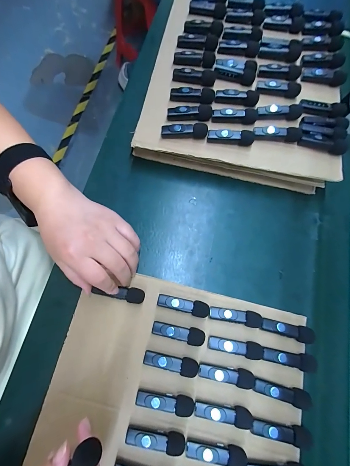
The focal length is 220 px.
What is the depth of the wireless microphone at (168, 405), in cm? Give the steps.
Edges: (136, 394), (194, 409)
True size parallel to the image plane ≈ 6.8 cm
Size in pixels = √((194 - 136)² + (409 - 394)²) = 60 px
Depth = focal length · true size / size in pixels = 220 · 6.8 / 60 = 24.9 cm
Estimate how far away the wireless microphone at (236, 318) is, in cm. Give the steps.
Edges: (209, 310), (262, 321)
True size parallel to the image plane ≈ 6.9 cm
Size in pixels = √((262 - 209)² + (321 - 310)²) = 54 px
Depth = focal length · true size / size in pixels = 220 · 6.9 / 54 = 28.1 cm
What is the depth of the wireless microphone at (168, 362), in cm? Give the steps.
Edges: (144, 355), (198, 370)
True size parallel to the image plane ≈ 6.7 cm
Size in pixels = √((198 - 144)² + (370 - 355)²) = 56 px
Depth = focal length · true size / size in pixels = 220 · 6.7 / 56 = 26.3 cm
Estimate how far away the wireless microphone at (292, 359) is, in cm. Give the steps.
Edges: (262, 350), (316, 366)
True size parallel to the image plane ≈ 6.9 cm
Size in pixels = √((316 - 262)² + (366 - 350)²) = 56 px
Depth = focal length · true size / size in pixels = 220 · 6.9 / 56 = 27.1 cm
